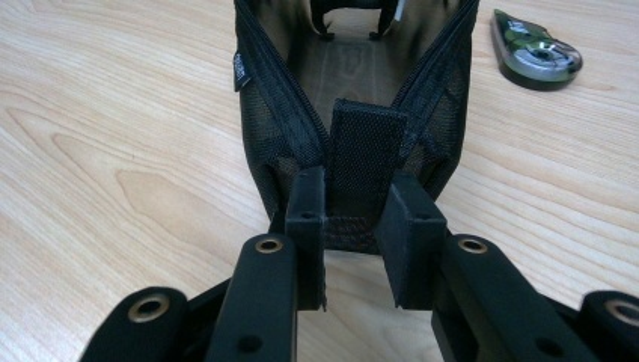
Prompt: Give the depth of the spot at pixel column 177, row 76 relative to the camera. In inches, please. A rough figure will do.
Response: 9 inches

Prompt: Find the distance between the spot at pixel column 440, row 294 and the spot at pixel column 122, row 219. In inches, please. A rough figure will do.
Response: 6 inches

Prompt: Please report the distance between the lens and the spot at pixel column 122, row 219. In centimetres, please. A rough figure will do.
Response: 16 centimetres

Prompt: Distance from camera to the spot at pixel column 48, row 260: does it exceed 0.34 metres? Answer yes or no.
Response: no

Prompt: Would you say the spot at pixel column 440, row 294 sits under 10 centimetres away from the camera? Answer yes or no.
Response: yes

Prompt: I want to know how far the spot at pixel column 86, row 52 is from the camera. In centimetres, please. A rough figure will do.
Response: 26 centimetres

